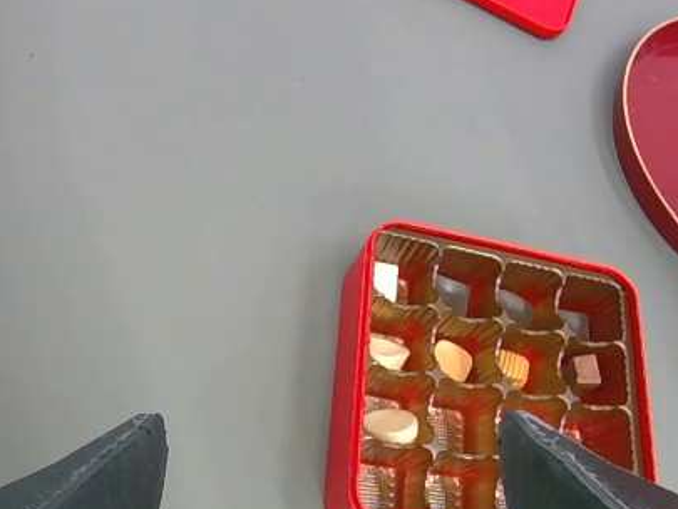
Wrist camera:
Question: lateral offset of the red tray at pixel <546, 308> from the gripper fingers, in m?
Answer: right 0.142 metres

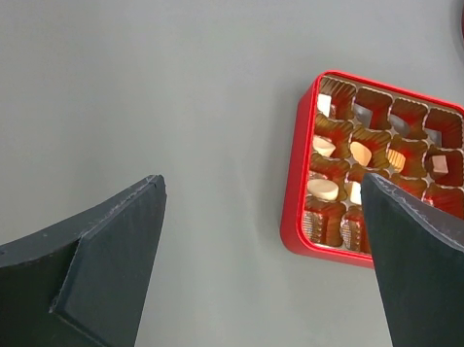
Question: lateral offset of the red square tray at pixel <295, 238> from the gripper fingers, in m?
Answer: right 0.030 metres

